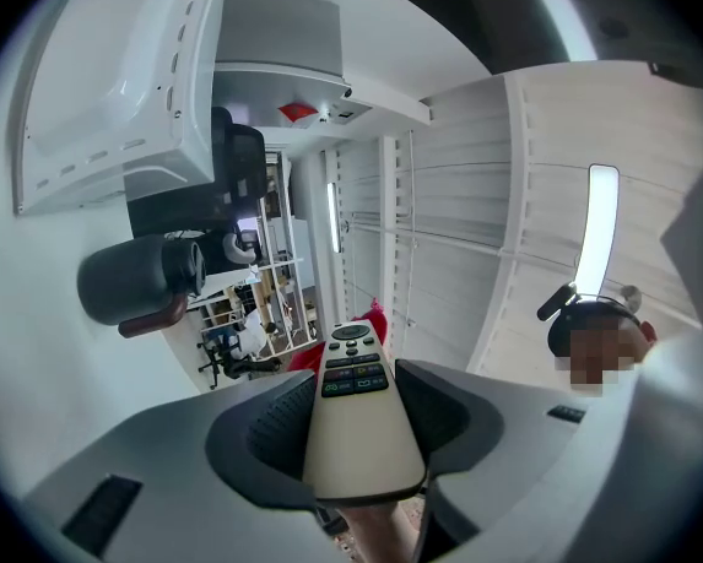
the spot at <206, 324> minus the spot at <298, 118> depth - 2.04m
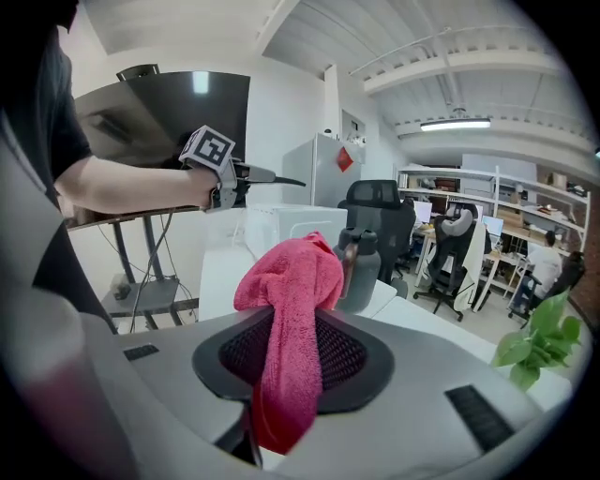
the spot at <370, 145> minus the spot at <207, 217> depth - 0.52m
